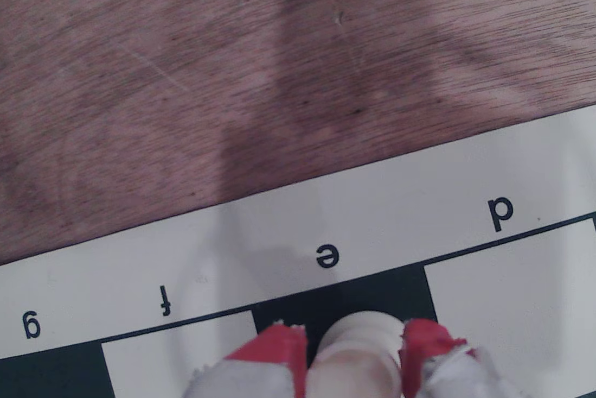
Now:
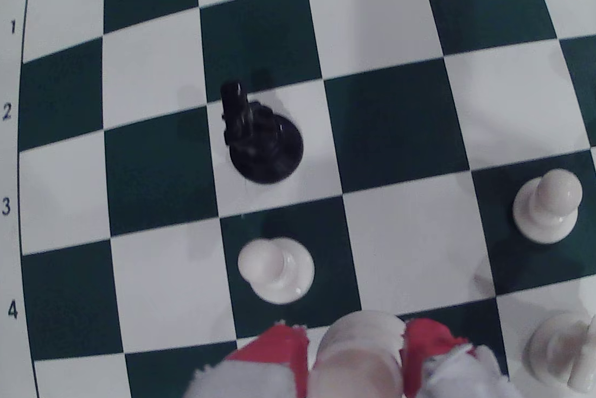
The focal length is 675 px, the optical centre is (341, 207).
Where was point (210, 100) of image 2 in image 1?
out of view
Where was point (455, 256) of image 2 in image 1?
out of view
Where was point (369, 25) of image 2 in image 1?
out of view
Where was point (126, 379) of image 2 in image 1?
out of view
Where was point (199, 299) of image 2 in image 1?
out of view
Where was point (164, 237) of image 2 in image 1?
out of view
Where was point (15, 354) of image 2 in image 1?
out of view
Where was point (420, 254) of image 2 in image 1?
out of view
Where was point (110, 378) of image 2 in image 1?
out of view
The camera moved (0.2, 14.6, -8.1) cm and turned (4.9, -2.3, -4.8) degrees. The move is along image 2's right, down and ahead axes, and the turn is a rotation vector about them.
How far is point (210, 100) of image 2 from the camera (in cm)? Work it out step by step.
Same point in image 1: out of view, so can't triangulate
Estimated depth ≈ 21.0 cm
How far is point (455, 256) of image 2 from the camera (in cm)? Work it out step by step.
Same point in image 1: out of view, so can't triangulate
Estimated depth ≈ 18.9 cm
